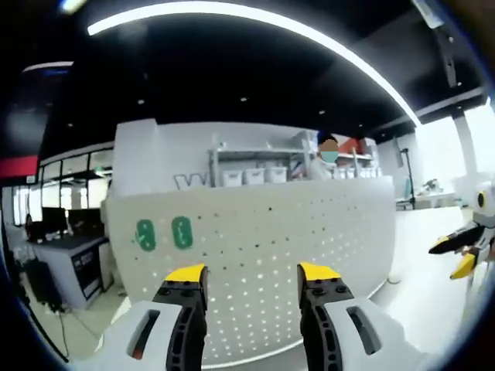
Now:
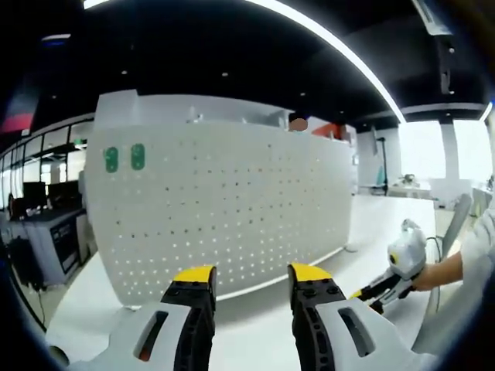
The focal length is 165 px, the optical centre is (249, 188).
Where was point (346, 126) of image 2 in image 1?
[366, 139]
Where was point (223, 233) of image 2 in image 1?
[286, 298]
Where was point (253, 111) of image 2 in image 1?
[276, 134]
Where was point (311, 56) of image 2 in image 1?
[325, 72]
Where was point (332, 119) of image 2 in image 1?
[352, 134]
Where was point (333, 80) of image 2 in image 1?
[349, 94]
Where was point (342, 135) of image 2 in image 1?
[363, 149]
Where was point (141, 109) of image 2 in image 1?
[162, 138]
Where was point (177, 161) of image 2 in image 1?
[235, 233]
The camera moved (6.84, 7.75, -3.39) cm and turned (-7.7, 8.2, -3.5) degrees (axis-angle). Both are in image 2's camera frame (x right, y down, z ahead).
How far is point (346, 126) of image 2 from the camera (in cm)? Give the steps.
In image 1: (366, 139)
Lens distortion: too large to triangulate
Estimated depth ≈ 418.9 cm
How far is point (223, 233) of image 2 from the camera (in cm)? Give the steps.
In image 1: (286, 298)
Lens distortion: too large to triangulate
Estimated depth ≈ 30.3 cm
